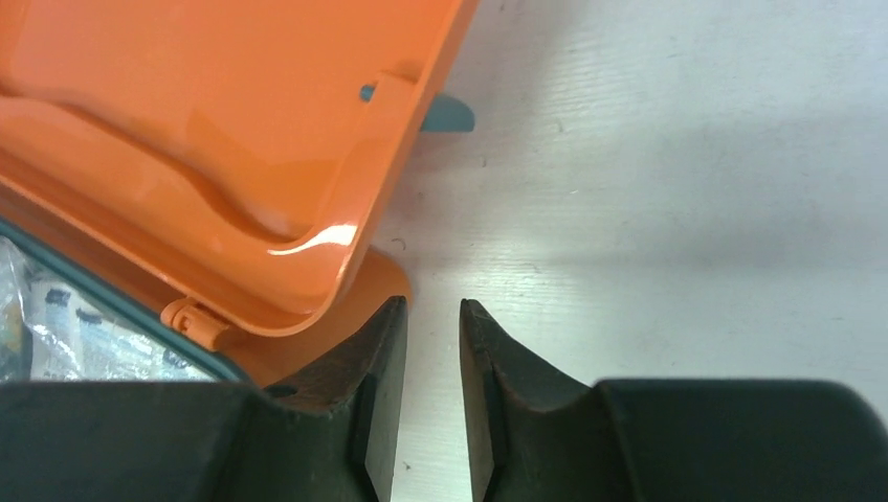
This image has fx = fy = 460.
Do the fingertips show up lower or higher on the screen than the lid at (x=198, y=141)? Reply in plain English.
The fingertips are lower in the frame.
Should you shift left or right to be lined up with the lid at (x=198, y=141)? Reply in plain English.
Relative to my fingers, the lid at (x=198, y=141) is on my left.
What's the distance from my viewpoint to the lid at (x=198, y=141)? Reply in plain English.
The camera sees the lid at (x=198, y=141) at a depth of 6.4 in.
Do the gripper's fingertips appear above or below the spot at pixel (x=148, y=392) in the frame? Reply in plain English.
In the frame, the gripper's fingertips are above the spot at pixel (x=148, y=392).
